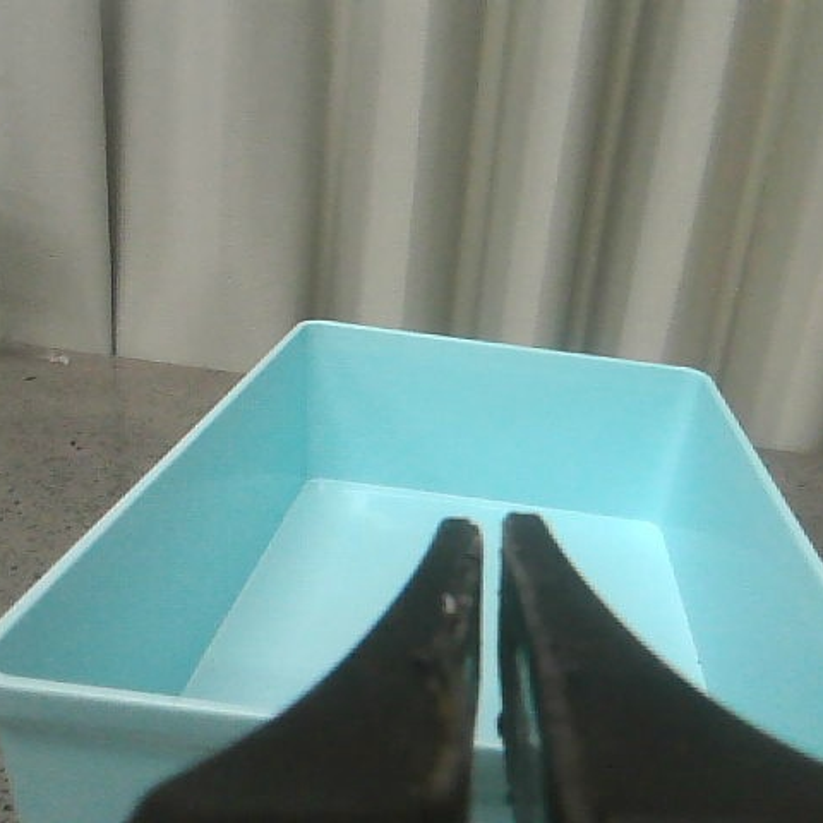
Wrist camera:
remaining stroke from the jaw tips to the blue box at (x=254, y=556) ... 275 mm
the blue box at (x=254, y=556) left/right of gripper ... left
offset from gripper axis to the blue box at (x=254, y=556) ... 115 mm to the left, 164 mm down
